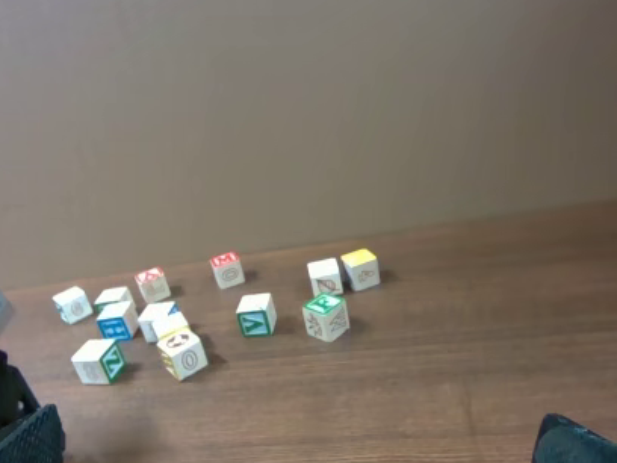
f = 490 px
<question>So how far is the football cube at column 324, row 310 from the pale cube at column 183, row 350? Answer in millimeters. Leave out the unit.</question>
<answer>126</answer>
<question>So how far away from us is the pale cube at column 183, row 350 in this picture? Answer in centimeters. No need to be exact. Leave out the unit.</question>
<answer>42</answer>
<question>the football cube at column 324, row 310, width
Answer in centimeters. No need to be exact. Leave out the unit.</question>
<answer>4</answer>
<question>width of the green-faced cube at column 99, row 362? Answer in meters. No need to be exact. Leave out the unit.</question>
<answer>0.04</answer>
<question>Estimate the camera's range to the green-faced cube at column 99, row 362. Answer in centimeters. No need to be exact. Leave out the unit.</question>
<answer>43</answer>
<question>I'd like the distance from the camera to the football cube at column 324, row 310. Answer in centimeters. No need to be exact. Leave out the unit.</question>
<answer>43</answer>
